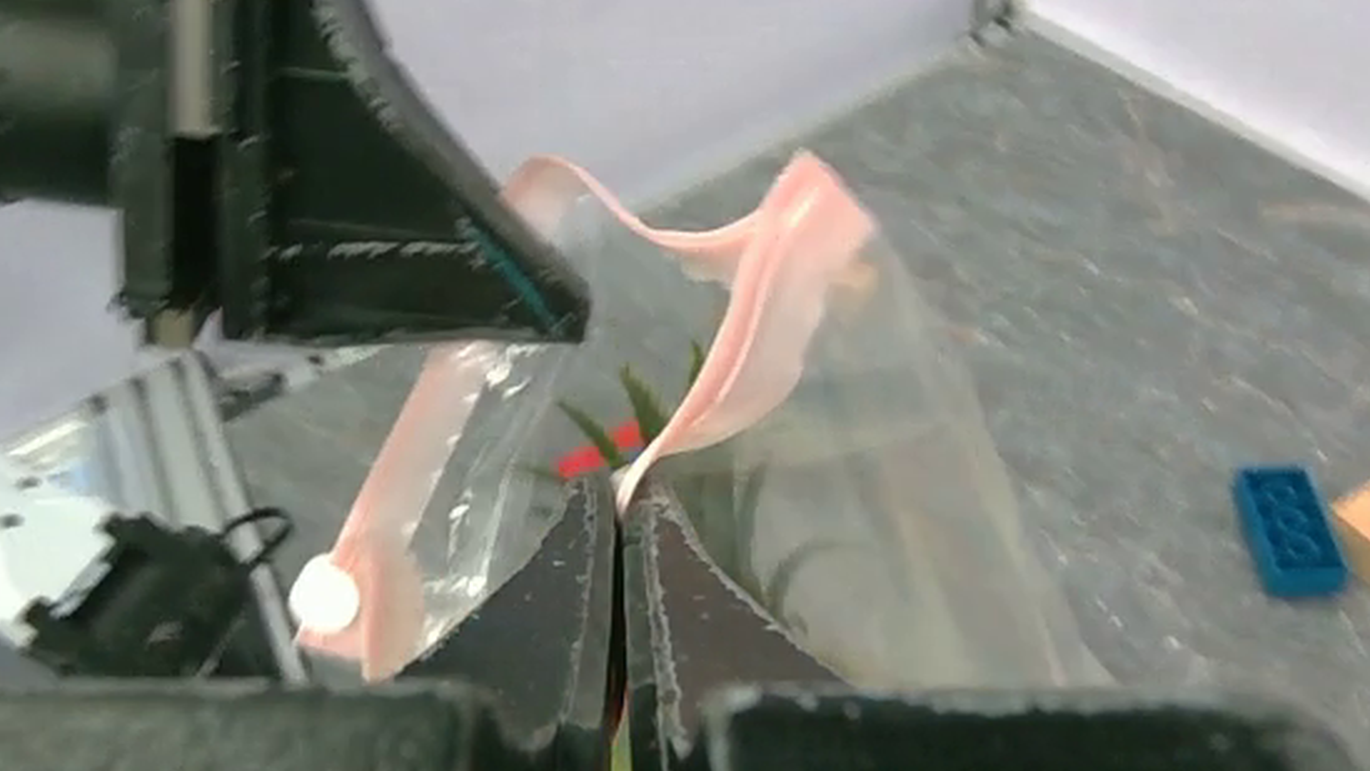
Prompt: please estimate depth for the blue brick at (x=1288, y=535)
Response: ~51 centimeters.

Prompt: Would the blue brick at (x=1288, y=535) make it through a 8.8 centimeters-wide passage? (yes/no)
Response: Yes.

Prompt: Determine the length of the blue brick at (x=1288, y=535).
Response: ~7 centimeters.

